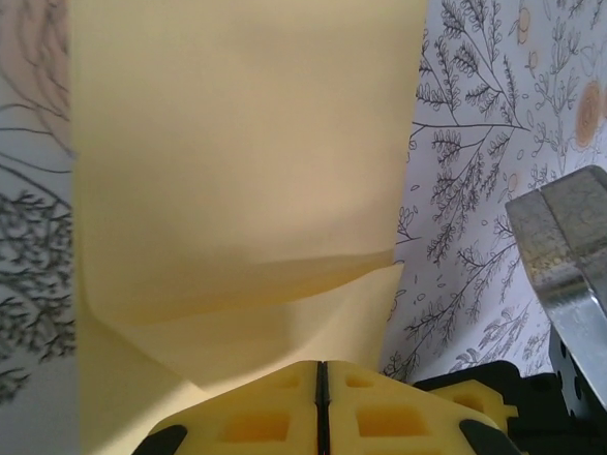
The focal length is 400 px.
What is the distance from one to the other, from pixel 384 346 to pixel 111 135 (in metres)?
0.114

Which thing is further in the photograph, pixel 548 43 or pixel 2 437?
pixel 548 43

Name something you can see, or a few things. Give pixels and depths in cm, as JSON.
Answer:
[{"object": "grey metal block", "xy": [575, 283], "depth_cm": 7.1}]

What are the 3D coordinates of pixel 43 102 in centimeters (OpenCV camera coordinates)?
(-4.4, -2.1, 6.9)

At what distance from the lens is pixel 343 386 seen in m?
0.076

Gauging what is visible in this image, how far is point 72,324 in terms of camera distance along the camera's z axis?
7.8 cm

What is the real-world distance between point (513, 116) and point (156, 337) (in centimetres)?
16.8

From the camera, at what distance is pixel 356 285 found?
0.418 ft

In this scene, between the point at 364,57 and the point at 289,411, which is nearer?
the point at 289,411

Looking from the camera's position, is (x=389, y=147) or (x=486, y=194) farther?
(x=486, y=194)

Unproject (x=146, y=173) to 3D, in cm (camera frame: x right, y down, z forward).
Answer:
(-3.1, -1.1, 8.2)

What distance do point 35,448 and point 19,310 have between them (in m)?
0.029

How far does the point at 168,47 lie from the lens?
79 mm

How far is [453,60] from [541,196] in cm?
6.7

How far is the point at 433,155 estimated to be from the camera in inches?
5.61

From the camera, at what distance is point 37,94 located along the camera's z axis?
0.223 ft

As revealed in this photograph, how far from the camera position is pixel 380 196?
0.128 m

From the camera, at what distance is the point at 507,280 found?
0.207m
